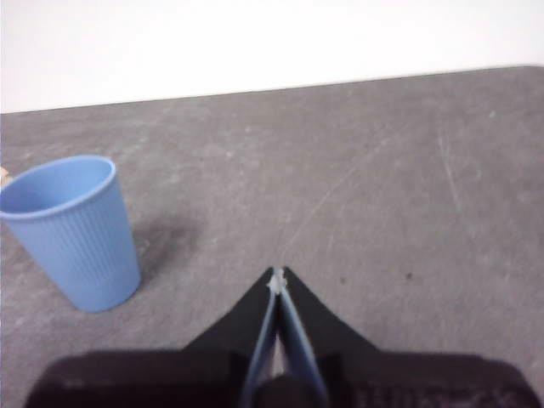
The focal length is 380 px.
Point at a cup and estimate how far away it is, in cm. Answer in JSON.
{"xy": [75, 232], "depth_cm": 25.8}
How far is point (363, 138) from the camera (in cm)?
51.0
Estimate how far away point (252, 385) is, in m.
0.080
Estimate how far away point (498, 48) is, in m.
0.675
